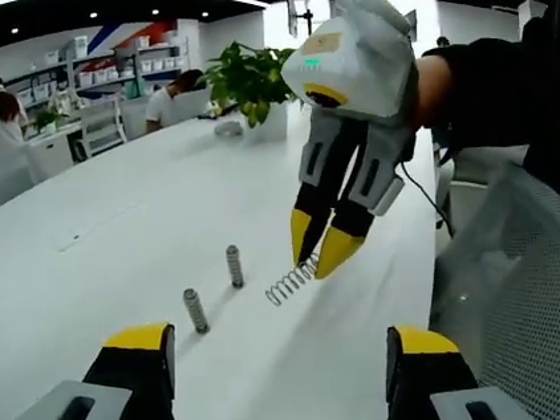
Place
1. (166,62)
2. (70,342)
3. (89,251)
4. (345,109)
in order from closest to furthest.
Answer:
(345,109) → (70,342) → (89,251) → (166,62)

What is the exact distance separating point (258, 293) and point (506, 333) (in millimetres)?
271

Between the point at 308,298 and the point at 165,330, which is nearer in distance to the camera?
the point at 165,330

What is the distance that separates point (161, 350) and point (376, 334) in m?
0.231

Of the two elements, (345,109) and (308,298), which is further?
(308,298)

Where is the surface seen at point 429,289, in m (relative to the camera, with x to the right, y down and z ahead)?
(0.179, 0.097, 0.295)

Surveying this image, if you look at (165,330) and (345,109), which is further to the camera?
(345,109)

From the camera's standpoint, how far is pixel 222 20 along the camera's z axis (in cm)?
544.9

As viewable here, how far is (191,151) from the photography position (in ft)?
2.813

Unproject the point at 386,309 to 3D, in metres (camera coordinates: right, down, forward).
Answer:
(0.116, 0.110, 0.280)

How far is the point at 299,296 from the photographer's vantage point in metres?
0.312

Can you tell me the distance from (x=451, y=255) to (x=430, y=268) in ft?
0.111

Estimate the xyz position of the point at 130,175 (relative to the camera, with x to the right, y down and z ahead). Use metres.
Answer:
(-0.428, -0.095, 0.720)

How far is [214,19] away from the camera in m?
5.520

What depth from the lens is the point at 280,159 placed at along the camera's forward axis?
0.726 metres

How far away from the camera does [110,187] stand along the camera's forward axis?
65.4 centimetres

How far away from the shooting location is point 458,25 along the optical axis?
3.280 meters

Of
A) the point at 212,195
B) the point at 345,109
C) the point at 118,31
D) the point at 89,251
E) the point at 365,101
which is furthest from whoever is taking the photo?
the point at 118,31

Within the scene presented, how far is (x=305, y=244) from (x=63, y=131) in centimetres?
321.1

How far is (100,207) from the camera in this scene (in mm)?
555

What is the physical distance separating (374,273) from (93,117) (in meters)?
3.167

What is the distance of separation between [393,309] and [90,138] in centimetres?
316.7

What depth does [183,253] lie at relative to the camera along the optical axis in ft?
1.296
